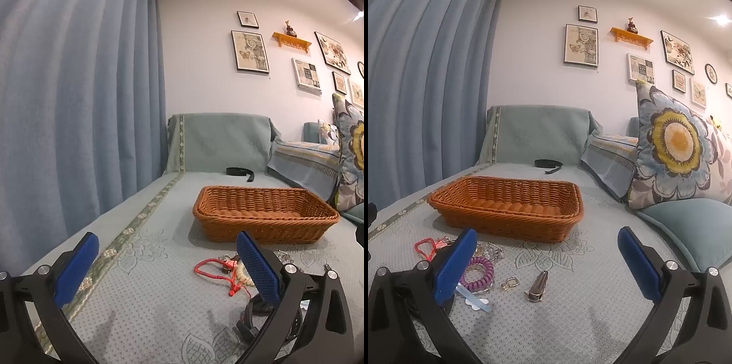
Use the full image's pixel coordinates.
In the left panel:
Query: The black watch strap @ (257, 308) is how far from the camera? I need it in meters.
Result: Roughly 0.139 meters.
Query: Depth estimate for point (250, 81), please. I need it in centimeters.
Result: It's 122.0 centimeters away.
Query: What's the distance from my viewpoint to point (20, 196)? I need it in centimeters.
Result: 27.0 centimeters.
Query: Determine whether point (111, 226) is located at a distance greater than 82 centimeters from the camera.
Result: no
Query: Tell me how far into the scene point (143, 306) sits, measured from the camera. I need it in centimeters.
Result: Maybe 15.7 centimeters.
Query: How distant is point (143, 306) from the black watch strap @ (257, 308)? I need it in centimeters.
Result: I'd say 13.0 centimeters.
